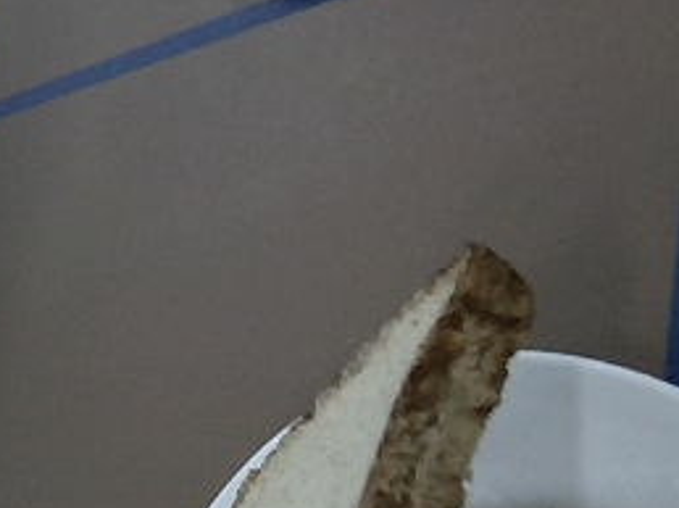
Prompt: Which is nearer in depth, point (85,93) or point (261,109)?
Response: Point (261,109).

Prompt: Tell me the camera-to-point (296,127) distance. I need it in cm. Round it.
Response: Approximately 41 centimetres.

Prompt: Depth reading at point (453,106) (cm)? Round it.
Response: Approximately 37 centimetres.

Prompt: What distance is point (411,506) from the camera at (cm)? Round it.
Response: Approximately 15 centimetres.

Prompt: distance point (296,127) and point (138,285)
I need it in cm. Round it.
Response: Approximately 9 centimetres.

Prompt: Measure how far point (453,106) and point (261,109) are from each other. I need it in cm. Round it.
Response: Approximately 9 centimetres.

